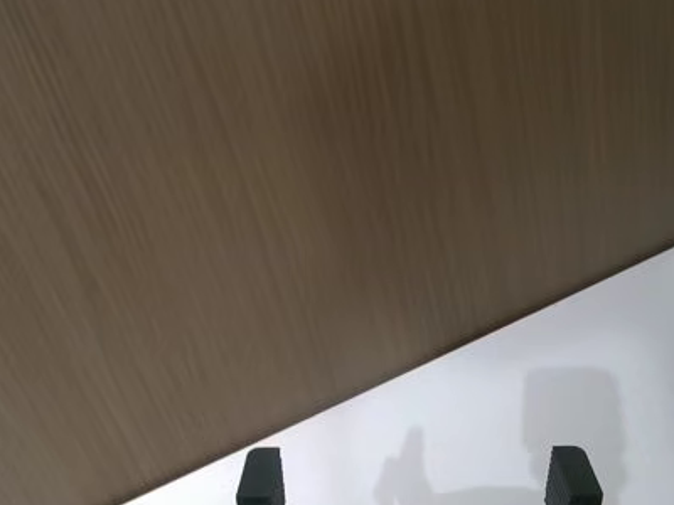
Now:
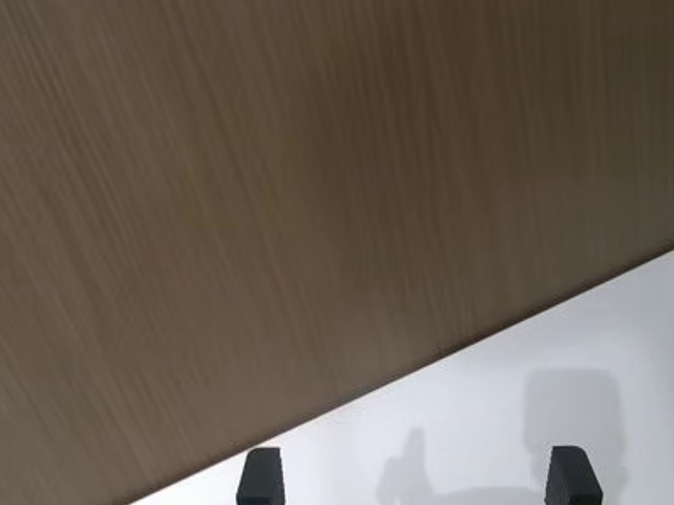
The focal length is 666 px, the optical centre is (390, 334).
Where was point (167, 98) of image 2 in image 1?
[165, 95]
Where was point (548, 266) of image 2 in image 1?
[547, 264]
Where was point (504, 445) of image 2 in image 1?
[503, 443]
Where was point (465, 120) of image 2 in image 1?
[465, 117]
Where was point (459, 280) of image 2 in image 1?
[458, 277]
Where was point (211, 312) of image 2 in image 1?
[209, 310]
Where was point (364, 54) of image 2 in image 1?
[363, 51]
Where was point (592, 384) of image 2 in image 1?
[591, 382]
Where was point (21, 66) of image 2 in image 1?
[17, 63]
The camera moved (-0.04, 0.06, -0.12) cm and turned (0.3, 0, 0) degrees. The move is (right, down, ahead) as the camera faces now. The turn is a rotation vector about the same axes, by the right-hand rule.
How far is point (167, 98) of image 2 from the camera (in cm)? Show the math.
Same point in image 1: (165, 95)
Lens distortion: small
Corrected for the turn = (165, 95) rotated by (-0.3, 0, 0) degrees = (165, 99)
Parallax in x = 165 - 167 = -2 px, too small to triangulate
Depth ≈ 30.9 cm
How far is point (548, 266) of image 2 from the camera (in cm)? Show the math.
Same point in image 1: (547, 264)
Lens distortion: small
Corrected for the turn = (547, 264) rotated by (-0.3, 0, 0) degrees = (547, 268)
Parallax in y = 268 - 266 = 2 px, too small to triangulate
Depth ≈ 45.3 cm
